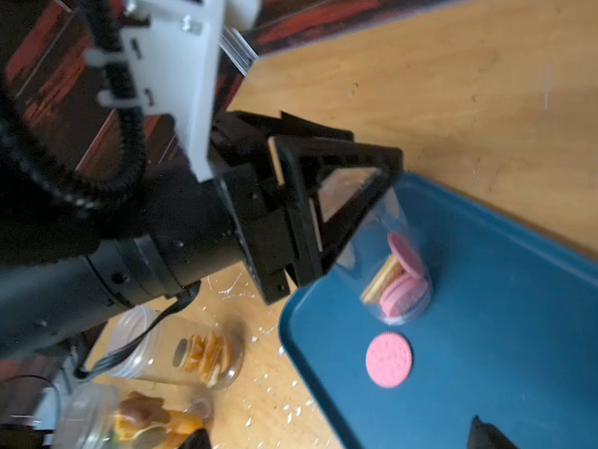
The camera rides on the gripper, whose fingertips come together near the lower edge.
Q: If I wanted my jaws lined up with the blue tray at [560, 376], how far would I slide sideways (centimeters)? Reply in plain English.
A: Probably 14.6 centimetres to the right.
Q: What's the remaining forward stroke to the blue tray at [560, 376] (centimeters)? Reply in plain English.
A: That'd be 9.2 centimetres.
